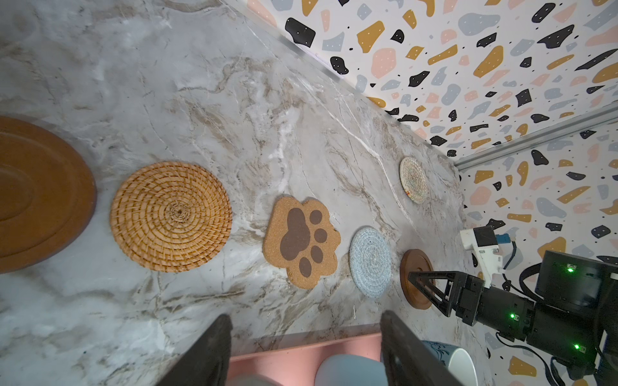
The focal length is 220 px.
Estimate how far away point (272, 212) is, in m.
0.286
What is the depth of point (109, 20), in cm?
22.9
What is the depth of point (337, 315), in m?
0.314
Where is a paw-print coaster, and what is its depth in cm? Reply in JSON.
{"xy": [303, 239], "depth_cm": 30.0}
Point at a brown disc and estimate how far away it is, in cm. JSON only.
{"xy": [48, 189], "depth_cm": 17.1}
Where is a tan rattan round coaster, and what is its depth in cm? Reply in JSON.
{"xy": [170, 216], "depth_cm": 21.8}
